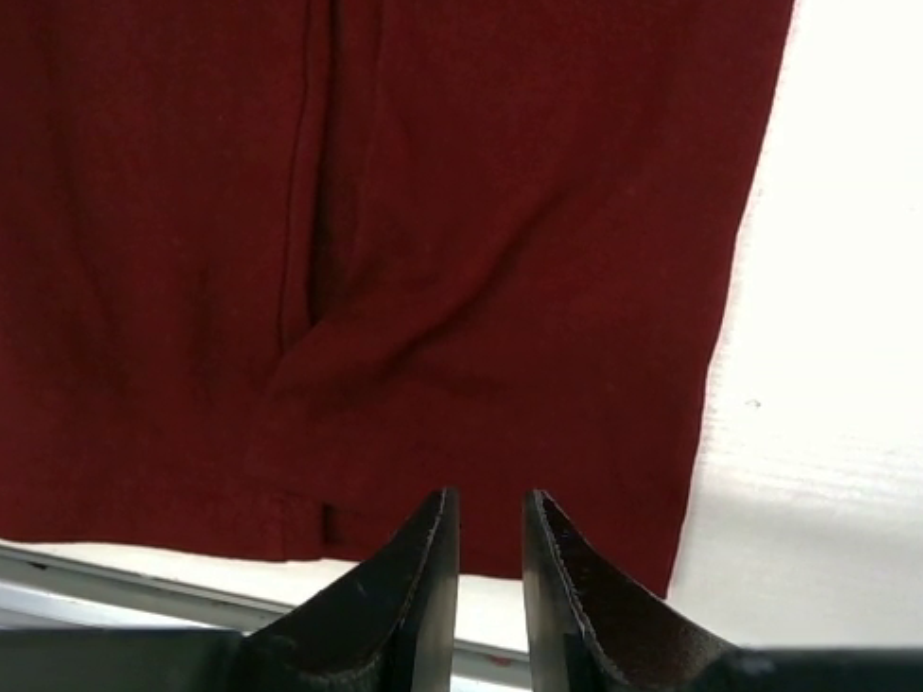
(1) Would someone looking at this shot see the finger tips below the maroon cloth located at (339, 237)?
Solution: yes
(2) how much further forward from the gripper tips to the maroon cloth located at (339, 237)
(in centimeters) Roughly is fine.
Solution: 10
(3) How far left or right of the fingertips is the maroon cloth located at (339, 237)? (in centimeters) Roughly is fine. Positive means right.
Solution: -4
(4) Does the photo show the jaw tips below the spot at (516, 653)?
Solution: no
